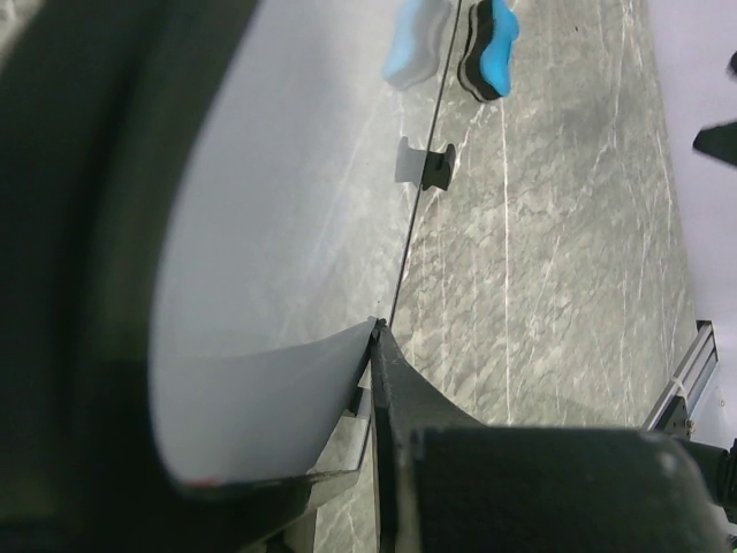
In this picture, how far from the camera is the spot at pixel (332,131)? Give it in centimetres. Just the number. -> 24.0
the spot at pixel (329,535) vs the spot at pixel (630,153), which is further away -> spot at pixel (630,153)
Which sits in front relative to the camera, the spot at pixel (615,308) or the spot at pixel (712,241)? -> spot at pixel (615,308)
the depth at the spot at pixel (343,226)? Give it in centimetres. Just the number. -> 24.5
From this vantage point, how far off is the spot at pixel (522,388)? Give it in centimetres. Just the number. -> 36.4
